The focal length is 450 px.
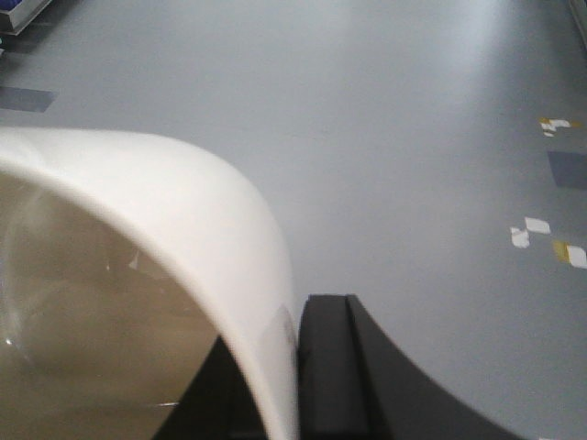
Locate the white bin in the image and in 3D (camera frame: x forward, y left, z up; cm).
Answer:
[173, 202], at (9.7, 2.6, 0.0)

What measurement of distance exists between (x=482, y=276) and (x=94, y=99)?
143.8 centimetres

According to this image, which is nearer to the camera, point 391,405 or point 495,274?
point 391,405

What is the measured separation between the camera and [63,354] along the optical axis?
0.555 ft

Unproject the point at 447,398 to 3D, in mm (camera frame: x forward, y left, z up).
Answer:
(80, -27, -34)

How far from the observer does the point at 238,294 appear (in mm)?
92

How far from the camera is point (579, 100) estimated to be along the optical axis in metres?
1.836

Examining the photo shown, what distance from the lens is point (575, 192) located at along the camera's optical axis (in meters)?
1.431

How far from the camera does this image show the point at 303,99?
1.691 metres

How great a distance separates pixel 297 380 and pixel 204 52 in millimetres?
1946

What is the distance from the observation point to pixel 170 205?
95mm

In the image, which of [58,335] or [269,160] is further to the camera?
[269,160]

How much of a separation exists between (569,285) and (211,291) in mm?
1351

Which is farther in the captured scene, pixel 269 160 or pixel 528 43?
pixel 528 43

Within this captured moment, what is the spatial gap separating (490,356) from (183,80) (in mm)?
1394

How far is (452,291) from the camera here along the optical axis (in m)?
1.175

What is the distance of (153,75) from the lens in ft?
5.817

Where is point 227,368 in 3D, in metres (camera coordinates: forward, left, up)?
(0.089, 0.013, -0.032)
